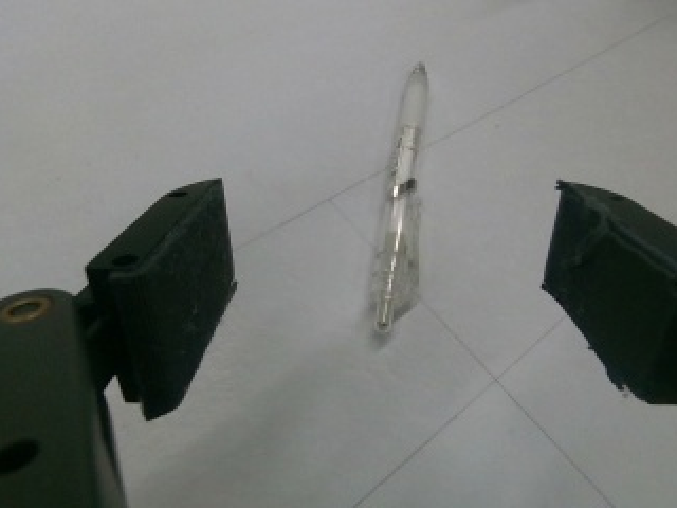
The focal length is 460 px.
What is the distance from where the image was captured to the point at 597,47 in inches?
10.27

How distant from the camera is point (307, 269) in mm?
169

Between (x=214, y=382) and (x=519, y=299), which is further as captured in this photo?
(x=519, y=299)

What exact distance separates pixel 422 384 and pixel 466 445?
0.022 meters

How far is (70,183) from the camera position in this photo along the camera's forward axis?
18.5cm

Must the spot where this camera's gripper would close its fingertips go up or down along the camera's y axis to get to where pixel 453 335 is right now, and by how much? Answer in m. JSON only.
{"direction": "down", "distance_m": 0.033}

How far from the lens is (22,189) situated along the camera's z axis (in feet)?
0.597

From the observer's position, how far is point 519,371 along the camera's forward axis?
15.2 cm

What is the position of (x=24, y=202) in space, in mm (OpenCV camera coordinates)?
(-119, -20, 179)

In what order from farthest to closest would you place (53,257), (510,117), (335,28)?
(335,28), (510,117), (53,257)

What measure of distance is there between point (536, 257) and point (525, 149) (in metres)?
0.061

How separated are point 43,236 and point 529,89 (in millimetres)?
231

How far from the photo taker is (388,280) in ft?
0.552

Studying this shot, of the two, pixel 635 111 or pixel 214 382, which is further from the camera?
pixel 635 111

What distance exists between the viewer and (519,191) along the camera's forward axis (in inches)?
7.72

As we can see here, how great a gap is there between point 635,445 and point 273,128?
184 millimetres

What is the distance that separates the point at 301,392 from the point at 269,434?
0.051 feet

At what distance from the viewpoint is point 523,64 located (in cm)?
24.7

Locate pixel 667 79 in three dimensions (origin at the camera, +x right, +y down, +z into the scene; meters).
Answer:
(0.185, -0.098, 0.248)

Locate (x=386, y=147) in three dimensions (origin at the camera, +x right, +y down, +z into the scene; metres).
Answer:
(0.022, -0.048, 0.206)

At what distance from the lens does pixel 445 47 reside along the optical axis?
9.87 inches

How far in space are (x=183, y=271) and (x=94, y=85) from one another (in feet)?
0.580

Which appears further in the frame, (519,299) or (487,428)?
(519,299)

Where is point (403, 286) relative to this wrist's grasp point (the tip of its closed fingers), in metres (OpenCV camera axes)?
(0.014, 0.017, 0.060)

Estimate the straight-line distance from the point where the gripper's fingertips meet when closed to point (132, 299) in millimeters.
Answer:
55

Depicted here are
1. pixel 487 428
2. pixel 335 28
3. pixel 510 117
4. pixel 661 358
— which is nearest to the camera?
pixel 661 358

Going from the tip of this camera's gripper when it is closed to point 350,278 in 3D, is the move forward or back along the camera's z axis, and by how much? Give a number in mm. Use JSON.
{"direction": "forward", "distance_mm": 61}
